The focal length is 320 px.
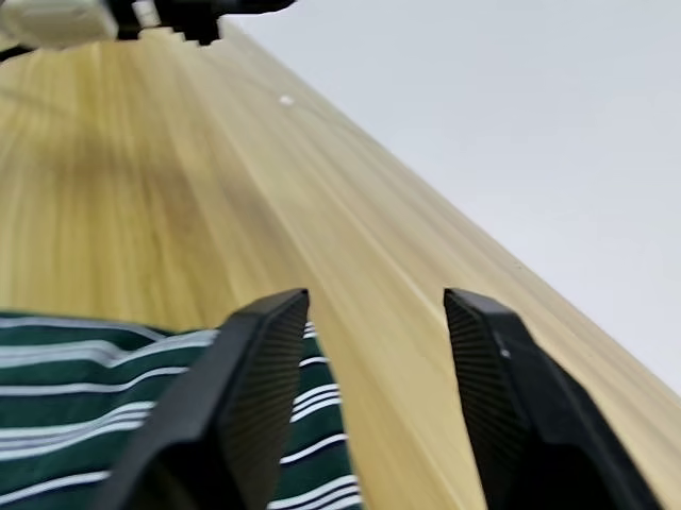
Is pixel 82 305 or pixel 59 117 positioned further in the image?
pixel 59 117

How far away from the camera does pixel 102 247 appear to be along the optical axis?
217 millimetres

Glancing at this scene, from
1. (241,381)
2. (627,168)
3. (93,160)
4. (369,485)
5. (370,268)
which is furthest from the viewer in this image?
(627,168)

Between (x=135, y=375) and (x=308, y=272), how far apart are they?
0.561ft

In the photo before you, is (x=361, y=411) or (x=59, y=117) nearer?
(x=361, y=411)

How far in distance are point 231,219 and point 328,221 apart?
0.128 meters

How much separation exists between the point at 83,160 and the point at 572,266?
73.2cm

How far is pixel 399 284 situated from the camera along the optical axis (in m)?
0.377

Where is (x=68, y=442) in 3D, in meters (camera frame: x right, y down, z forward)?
(-0.112, 0.067, 0.127)

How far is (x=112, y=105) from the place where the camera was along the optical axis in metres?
0.357

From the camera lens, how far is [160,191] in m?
0.289

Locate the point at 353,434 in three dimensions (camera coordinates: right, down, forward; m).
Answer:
(0.002, 0.096, 0.195)

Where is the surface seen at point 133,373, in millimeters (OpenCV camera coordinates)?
(-107, 49, 159)

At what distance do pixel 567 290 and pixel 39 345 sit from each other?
2.391ft

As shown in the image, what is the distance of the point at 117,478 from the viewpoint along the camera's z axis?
0.045 m

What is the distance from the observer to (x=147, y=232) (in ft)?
0.808

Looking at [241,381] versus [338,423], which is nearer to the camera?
[241,381]

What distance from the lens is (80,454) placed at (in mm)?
125

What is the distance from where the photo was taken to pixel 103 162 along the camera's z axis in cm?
28.2

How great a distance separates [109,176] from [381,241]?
0.300m

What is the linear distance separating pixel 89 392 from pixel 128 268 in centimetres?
9.5

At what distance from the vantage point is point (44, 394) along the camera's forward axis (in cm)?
13.5

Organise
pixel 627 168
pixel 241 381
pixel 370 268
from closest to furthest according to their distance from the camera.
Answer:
pixel 241 381, pixel 370 268, pixel 627 168
